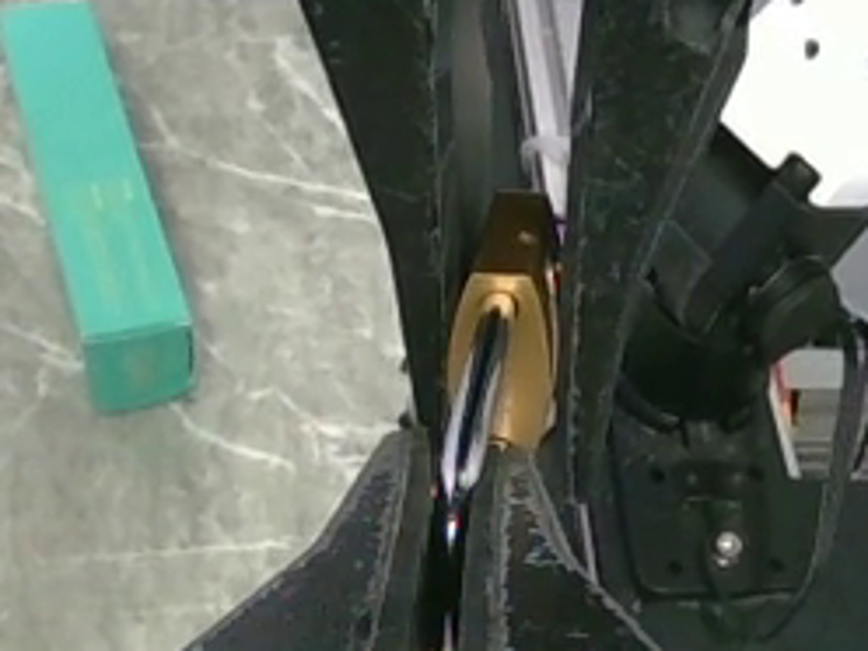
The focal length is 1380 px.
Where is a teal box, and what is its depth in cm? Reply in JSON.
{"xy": [117, 260], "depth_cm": 51.5}
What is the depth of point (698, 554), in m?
0.52
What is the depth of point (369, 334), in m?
0.57
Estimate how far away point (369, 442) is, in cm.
54.1
